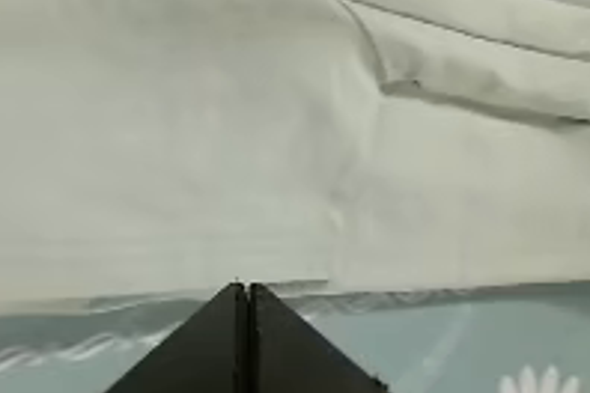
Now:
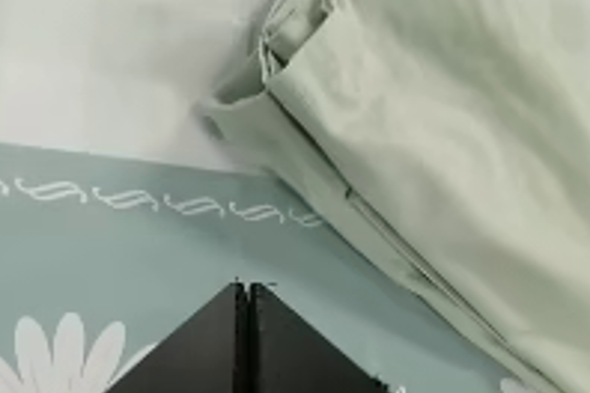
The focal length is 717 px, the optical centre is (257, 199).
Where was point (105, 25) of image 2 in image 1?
out of view
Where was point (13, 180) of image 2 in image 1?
out of view
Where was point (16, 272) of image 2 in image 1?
out of view
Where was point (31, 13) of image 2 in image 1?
out of view
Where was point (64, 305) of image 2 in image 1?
out of view
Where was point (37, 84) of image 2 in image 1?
out of view
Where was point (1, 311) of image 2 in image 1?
out of view
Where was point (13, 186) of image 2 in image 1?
out of view
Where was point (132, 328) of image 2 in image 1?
out of view
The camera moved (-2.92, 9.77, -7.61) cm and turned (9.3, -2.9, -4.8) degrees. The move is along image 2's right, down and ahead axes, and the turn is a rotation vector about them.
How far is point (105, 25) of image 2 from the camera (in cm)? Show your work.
In image 1: out of view, so can't triangulate
Estimated depth ≈ 33.6 cm
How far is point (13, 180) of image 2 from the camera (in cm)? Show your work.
In image 1: out of view, so can't triangulate
Estimated depth ≈ 30.8 cm
